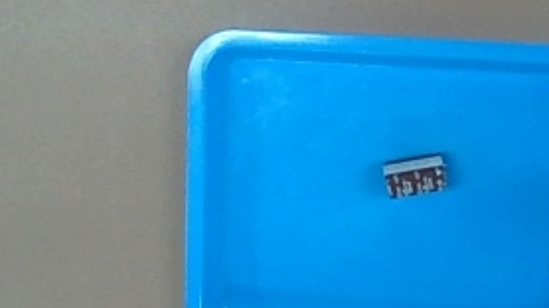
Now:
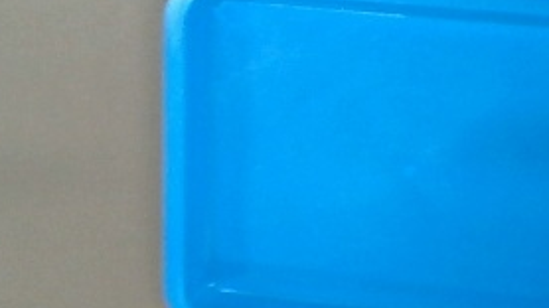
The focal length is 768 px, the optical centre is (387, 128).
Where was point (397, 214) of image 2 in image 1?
[389, 238]
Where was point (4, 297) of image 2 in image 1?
out of view
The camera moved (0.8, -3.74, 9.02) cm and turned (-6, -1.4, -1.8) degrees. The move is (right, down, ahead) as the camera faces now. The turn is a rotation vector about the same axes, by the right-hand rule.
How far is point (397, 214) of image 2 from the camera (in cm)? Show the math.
Match in image 1: (389, 238)
Lens distortion: small
Corrected for the turn = (389, 238) rotated by (6, 1.4, 1.8) degrees = (406, 157)
Parallax in y = 157 − 214 = -57 px
Pixels from centre = 157 − 128 = 29 px
Depth = (focal length × move down − pixels from centre × move ahead) / parallax = (768 × (-3.74) − 29 × 9.02) / (-57) = (-2872.32 − 261.58) / (-57) = -3133.9 / (-57) = 55.0 cm
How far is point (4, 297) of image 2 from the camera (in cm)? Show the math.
Match in image 1: out of view, so can't triangulate
Depth by eye ≈ 58.9 cm
